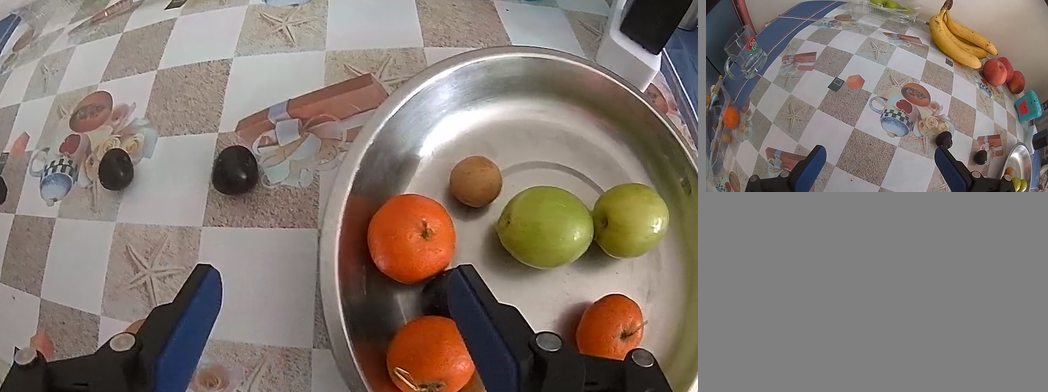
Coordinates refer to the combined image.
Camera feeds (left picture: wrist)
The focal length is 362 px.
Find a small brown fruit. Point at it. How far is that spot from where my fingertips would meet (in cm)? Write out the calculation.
Where the fingertips would meet: pixel (334, 274), depth: about 12.9 cm
Small brown fruit: pixel (475, 180), depth: about 16.3 cm
Ahead = object depth - fingertip depth = 16.3 - 12.9 = 3.4 cm
Right of the fingertips: about 6.8 cm
Down from the fingertips: about -3.4 cm
Distance = sqrt(ahead^2 + right^2 + down^2) = sqrt(3.4^2 + 6.8^2 + (-3.4)^2) = 8.3 cm
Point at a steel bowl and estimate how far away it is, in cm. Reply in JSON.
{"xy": [540, 77], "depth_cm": 18.2}
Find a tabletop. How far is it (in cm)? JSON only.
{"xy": [275, 48], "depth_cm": 24.2}
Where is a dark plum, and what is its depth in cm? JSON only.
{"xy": [437, 292], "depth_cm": 14.3}
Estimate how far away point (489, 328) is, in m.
0.078
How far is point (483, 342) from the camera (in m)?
0.080
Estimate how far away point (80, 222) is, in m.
0.206
